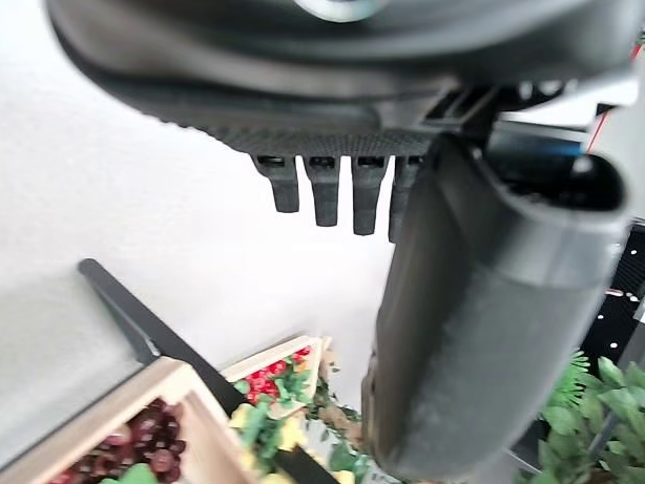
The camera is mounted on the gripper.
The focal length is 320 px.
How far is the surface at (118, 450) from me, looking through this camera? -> 32.1 centimeters.
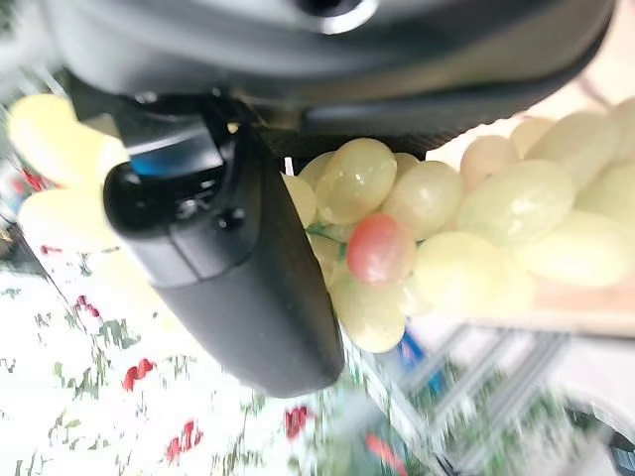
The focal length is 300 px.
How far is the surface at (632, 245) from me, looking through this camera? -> 8.3 centimeters.
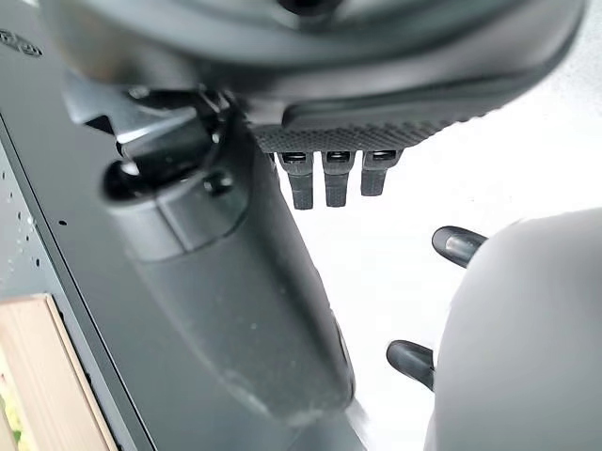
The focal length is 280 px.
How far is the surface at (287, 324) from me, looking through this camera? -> 7.2 centimeters.
